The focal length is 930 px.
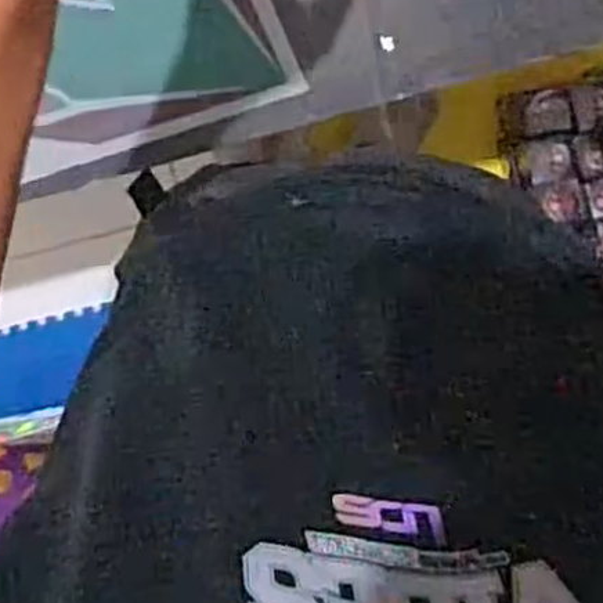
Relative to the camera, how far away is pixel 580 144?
1.27 meters

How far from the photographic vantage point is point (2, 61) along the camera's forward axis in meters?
0.30

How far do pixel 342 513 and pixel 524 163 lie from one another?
107.9cm

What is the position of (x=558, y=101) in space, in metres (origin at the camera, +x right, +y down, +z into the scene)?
(0.345, -0.273, 1.262)

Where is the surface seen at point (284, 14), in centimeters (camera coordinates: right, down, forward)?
(-1.2, -20.2, 63.2)

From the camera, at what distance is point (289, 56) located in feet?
2.10

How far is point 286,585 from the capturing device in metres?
0.25

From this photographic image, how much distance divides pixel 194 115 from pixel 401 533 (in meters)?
0.44

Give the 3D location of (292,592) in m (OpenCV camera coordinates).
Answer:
(-0.003, 0.071, 0.245)

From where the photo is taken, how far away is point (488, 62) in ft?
2.11

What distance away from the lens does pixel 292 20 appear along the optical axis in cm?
63.3

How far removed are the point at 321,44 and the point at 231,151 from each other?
99 mm

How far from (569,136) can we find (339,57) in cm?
71.5

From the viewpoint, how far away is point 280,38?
0.64 meters

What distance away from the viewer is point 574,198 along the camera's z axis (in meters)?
1.29

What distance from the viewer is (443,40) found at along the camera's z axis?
2.102 ft
